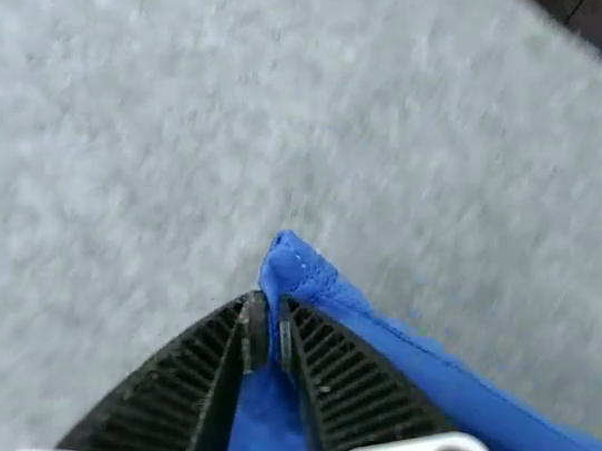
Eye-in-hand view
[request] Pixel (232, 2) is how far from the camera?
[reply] The depth is 23.0 cm.
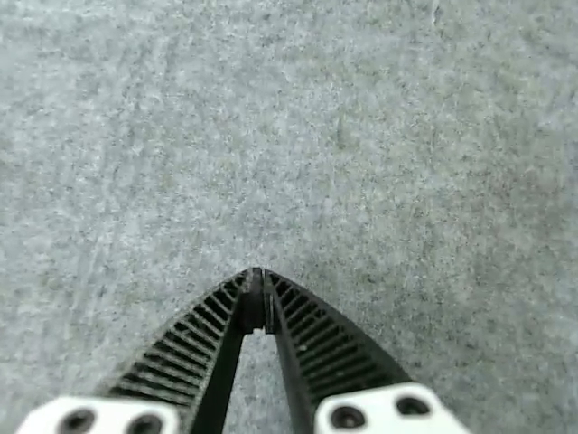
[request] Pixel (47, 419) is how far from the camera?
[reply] The depth is 6.9 cm.
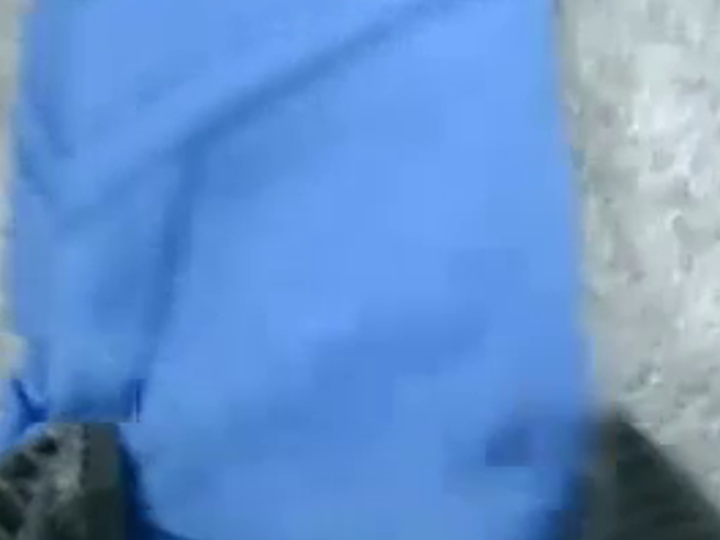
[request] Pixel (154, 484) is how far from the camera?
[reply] The depth is 12.5 cm.
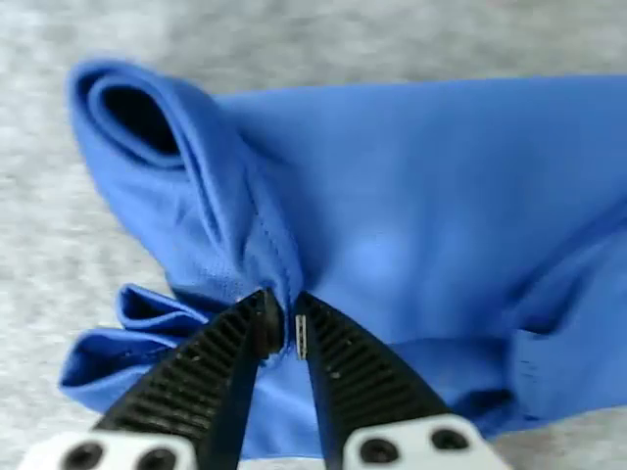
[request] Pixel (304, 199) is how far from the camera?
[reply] The depth is 16.2 cm.
